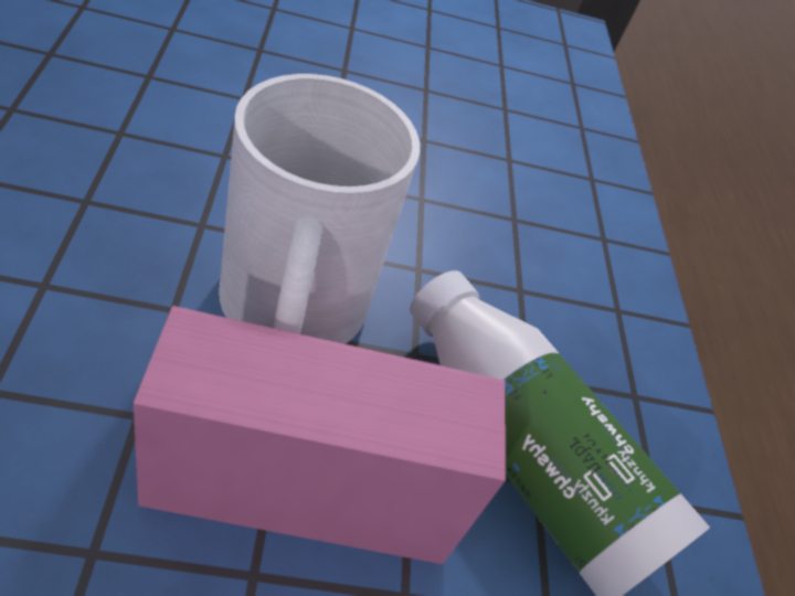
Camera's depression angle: 47 degrees
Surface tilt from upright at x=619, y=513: 56 degrees
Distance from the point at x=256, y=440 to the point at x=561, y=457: 117 mm
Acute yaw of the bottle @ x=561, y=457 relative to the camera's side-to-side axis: 56 degrees
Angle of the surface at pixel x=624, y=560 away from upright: 34 degrees
